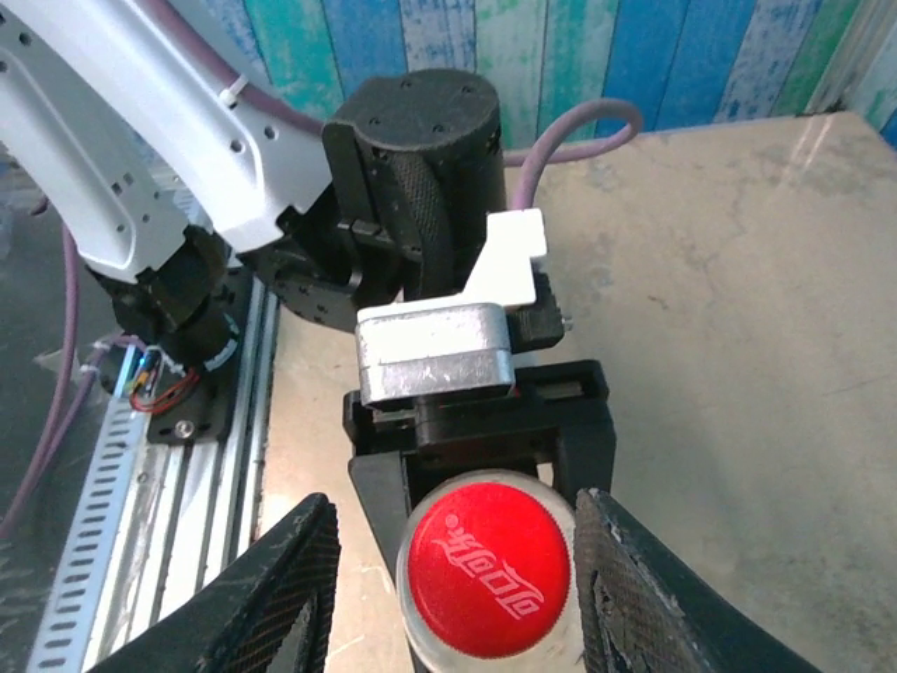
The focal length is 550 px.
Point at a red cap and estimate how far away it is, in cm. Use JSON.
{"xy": [487, 554], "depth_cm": 9.4}
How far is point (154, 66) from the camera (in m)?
0.225
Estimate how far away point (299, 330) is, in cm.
53.7
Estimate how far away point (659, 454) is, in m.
0.437
